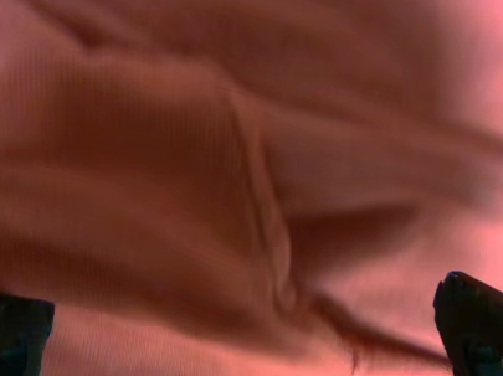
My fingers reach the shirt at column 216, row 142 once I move 6 millimetres left, 30 millimetres up and 22 millimetres forward.
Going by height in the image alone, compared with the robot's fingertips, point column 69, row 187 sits higher.
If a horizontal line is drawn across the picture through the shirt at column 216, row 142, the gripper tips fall below it.
